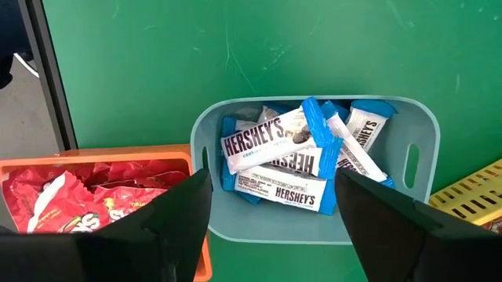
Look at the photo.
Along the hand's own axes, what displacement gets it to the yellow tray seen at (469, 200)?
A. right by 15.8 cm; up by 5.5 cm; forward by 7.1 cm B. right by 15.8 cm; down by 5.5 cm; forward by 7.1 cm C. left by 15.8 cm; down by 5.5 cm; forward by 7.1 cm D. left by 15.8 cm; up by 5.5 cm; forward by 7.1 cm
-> B
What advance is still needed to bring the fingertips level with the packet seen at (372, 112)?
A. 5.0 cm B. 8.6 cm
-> B
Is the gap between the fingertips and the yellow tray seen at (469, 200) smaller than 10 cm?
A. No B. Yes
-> A
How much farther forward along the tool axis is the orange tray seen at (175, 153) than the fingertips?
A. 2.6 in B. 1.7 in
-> A
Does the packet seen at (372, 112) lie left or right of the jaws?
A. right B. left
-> A
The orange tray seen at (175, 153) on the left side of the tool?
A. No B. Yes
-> B
